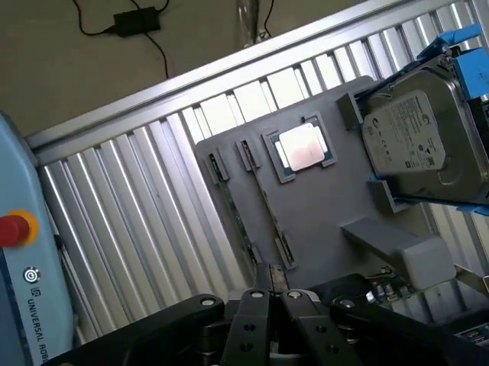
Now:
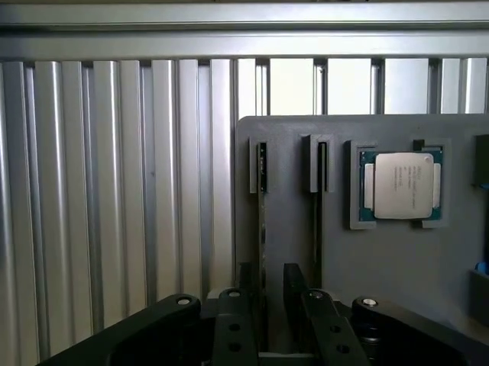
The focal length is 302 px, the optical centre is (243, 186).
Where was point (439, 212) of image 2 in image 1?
[330, 153]
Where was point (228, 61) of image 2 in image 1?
[176, 114]
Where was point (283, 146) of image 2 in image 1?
[226, 151]
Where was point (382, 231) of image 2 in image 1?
[304, 177]
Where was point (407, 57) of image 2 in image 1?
[279, 70]
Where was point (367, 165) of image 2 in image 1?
[276, 143]
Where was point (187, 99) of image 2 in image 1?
[161, 145]
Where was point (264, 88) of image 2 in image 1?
[203, 121]
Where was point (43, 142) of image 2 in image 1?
[88, 202]
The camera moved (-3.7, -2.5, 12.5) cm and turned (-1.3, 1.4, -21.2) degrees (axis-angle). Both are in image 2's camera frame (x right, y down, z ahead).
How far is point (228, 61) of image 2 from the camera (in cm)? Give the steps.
Same point in image 1: (176, 114)
Lens distortion: small
Without the rotation = (176, 114) rotated by (1.3, -1.4, 21.2) degrees = (200, 86)
Parallax in x = 200 − 228 = -28 px
Pixels from centre = 200 − 243 = -43 px
Depth = (focal length × move right − pixels from centre × move ahead) / parallax = (302 × (-3.7) − (-43) × 12.5) / (-28) = (-1117.4 − (-537.5)) / (-28) = -579.9 / (-28) = 20.7 cm
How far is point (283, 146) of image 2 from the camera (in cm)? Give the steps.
Same point in image 1: (226, 151)
Lens distortion: small
Without the rotation = (226, 151) rotated by (1.3, -1.4, 21.2) degrees = (234, 139)
Parallax in x = 234 − 283 = -49 px
Pixels from centre = 234 − 243 = -9 px
Depth = (focal length × move right − pixels from centre × move ahead) / parallax = (302 × (-3.7) − (-9) × 12.5) / (-49) = (-1117.4 − (-112.5)) / (-49) = -1004.9 / (-49) = 20.5 cm
